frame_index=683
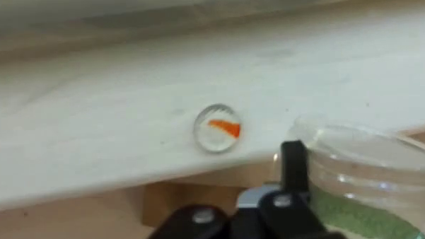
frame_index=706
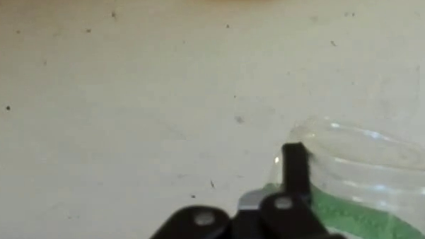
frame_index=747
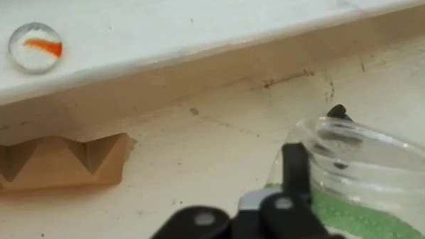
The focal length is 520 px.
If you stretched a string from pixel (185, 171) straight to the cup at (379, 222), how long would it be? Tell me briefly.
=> Close to 14.3 cm.
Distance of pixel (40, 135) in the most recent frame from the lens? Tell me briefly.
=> 26.0 cm.
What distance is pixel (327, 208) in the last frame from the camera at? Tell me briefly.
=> About 15.5 cm from the camera.
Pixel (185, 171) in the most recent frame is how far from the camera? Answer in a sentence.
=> It's about 28.0 cm away.
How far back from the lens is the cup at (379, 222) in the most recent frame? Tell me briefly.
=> Depth: 15.3 cm.
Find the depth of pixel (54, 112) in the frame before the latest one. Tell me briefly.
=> Roughly 25.0 cm.
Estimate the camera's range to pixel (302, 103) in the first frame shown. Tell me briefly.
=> Close to 19.6 cm.
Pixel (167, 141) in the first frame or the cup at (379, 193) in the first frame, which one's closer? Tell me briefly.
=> Closer: the cup at (379, 193) in the first frame
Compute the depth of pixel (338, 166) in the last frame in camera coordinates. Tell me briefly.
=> Approximately 16.2 cm.
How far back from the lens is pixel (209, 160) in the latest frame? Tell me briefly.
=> 28.6 cm.
